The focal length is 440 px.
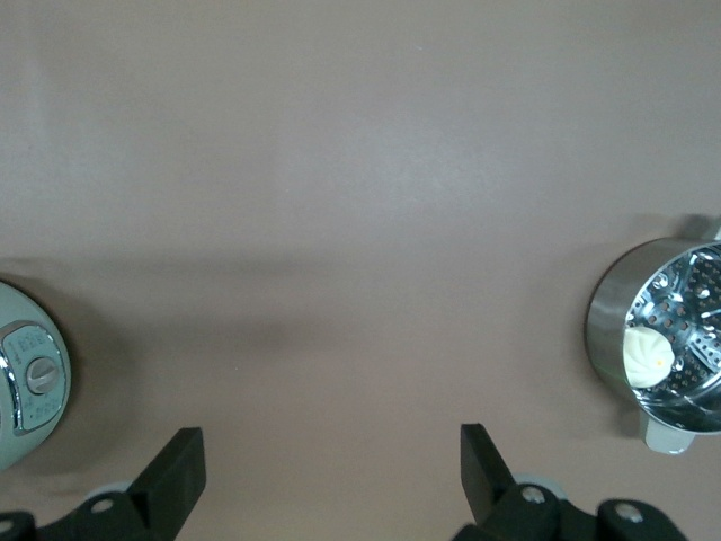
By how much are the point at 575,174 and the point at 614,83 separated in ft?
0.389

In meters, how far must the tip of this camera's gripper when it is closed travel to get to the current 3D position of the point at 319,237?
0.402

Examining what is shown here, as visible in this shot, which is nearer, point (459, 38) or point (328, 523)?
point (459, 38)

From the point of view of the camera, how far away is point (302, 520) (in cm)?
60.4

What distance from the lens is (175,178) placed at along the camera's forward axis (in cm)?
53.3

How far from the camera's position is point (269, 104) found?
1.722 ft

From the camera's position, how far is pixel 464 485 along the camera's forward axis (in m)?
0.146

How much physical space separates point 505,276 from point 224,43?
44.9cm

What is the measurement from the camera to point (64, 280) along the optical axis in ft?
1.789

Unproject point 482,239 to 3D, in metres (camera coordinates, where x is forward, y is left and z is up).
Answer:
(0.558, -0.153, 0.042)

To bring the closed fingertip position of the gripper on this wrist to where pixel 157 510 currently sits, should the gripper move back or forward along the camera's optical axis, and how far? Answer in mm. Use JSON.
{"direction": "back", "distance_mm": 48}

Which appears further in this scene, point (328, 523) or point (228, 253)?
point (328, 523)

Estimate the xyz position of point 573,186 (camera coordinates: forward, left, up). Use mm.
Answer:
(553, -269, 110)

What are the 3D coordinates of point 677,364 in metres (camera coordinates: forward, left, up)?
(0.597, -0.435, -0.128)

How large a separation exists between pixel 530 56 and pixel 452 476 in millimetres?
558

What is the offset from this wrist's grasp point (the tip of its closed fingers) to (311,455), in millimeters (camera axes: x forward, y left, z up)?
(427, 60, -190)

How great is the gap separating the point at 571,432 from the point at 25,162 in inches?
31.06

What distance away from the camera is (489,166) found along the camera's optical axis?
545 mm

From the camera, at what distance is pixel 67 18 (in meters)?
0.503

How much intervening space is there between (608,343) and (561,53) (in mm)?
362

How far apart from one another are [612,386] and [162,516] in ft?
1.979

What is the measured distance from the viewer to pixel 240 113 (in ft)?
1.723

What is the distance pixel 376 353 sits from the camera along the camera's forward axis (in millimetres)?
574

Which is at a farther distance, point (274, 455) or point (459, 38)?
point (274, 455)

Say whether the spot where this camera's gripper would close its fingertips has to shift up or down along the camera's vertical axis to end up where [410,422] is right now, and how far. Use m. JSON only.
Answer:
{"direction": "down", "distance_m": 0.143}
